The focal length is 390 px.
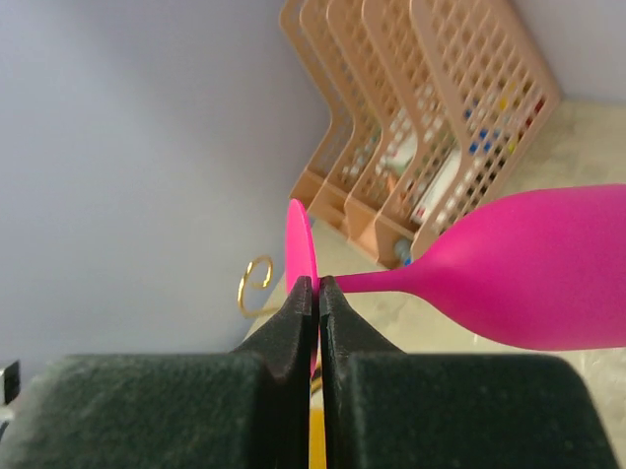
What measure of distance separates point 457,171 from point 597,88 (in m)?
0.19

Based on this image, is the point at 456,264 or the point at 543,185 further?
the point at 543,185

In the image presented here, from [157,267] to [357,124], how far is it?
1.487ft

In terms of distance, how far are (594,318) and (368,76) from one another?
1.541ft

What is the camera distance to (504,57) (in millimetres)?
431

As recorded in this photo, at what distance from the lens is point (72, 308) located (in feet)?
2.27

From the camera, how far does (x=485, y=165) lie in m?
0.50

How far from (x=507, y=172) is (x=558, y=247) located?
0.40 metres

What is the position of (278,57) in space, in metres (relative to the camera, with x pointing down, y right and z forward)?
(-0.316, -0.061, 0.695)

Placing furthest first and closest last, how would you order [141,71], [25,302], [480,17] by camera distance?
[25,302] → [141,71] → [480,17]

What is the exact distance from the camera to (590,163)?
44.5 centimetres

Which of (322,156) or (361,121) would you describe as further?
(322,156)

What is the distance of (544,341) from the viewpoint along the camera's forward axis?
0.17 meters

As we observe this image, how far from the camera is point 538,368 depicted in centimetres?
3.3

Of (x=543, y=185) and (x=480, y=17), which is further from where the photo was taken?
(x=543, y=185)

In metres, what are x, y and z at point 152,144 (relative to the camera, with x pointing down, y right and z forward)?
(-0.151, -0.270, 0.654)

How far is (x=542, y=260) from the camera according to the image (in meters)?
0.15

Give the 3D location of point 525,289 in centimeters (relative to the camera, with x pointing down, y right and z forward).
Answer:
(2.3, 8.8, 15.7)

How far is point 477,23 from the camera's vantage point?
397 millimetres

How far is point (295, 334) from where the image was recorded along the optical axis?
8.8 centimetres

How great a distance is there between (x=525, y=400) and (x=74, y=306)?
0.81 meters

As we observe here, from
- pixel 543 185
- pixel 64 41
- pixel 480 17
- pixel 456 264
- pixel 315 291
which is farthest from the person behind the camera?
pixel 64 41

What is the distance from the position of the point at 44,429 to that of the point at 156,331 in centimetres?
83.0
